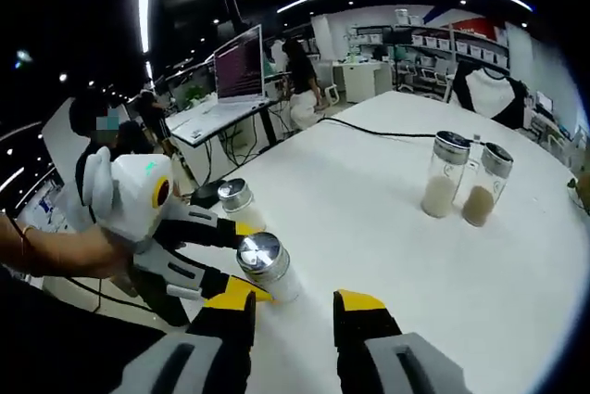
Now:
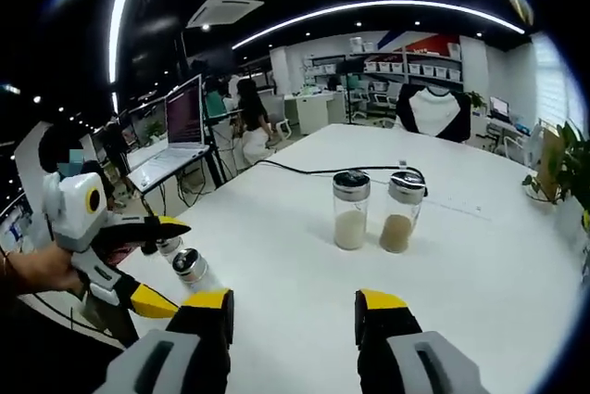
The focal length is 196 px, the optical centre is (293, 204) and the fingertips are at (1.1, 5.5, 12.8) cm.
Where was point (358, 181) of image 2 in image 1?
[460, 143]
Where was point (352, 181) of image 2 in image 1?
[454, 142]
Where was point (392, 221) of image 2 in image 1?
[476, 192]
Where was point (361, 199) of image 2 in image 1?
[461, 163]
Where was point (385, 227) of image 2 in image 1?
[469, 198]
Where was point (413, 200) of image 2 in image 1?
[503, 172]
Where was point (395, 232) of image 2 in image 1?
[478, 204]
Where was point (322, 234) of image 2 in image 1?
[408, 198]
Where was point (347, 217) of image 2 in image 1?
[438, 181]
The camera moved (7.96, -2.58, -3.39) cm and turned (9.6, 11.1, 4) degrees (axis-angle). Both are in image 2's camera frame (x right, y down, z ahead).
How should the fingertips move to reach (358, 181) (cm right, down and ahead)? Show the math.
In image 1: (460, 143)
Lens distortion: too large to triangulate
Depth: about 25.3 cm
Right of the camera: about 8.8 cm
Down from the camera: about -3.2 cm
Offset = (right, down, depth) - fingertips = (8.8, -3.2, 25.3) - (1.1, 5.5, 12.8) = (7.7, -8.7, 12.5) cm
Between the fingers? no
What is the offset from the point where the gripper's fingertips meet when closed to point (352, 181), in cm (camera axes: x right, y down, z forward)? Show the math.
In image 1: (454, 142)
Lens distortion: too large to triangulate
Depth: about 25.6 cm
Right of the camera: about 8.0 cm
Down from the camera: about -3.2 cm
Offset = (right, down, depth) - fingertips = (8.0, -3.2, 25.6) - (1.1, 5.5, 12.8) = (6.9, -8.7, 12.8) cm
Between the fingers? no
